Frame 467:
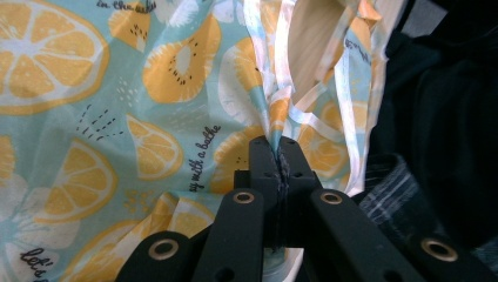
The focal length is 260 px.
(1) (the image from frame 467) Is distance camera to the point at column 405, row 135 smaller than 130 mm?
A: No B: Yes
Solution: A
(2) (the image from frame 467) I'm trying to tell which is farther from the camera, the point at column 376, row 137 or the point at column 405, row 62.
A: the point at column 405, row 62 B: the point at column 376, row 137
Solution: A
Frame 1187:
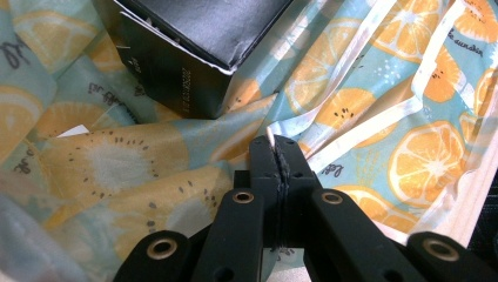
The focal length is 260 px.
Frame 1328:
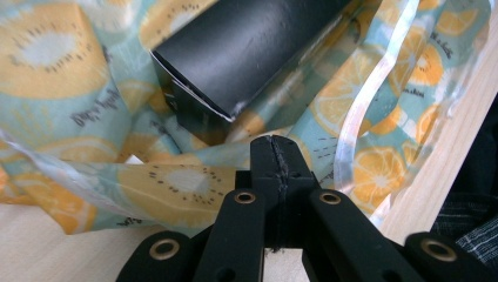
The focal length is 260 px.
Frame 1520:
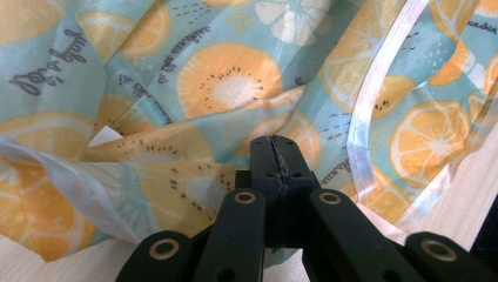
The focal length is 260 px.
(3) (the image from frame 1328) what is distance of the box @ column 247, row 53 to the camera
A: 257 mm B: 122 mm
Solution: B
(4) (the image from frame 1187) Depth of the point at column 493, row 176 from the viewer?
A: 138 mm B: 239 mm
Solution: A
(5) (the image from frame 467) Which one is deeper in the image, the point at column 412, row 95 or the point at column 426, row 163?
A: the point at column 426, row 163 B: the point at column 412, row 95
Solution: B
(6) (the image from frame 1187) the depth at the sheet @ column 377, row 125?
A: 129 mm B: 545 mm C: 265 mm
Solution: A
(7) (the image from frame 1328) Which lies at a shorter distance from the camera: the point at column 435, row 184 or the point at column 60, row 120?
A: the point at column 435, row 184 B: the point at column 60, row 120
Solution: B
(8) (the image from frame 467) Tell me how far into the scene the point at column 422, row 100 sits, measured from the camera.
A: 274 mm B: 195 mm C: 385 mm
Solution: A
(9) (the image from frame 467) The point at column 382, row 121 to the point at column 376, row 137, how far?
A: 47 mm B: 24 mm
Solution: B
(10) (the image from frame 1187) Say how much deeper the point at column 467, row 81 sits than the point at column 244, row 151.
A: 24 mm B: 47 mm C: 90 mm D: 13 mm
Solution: B
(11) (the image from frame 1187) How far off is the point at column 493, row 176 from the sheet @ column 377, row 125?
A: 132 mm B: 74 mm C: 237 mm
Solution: B
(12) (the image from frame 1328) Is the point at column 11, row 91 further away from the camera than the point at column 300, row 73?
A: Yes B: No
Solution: B
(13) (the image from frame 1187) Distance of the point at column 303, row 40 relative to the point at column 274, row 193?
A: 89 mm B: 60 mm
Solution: A
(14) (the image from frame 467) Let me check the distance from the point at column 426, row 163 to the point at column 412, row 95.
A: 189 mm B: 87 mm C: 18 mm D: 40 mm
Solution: B
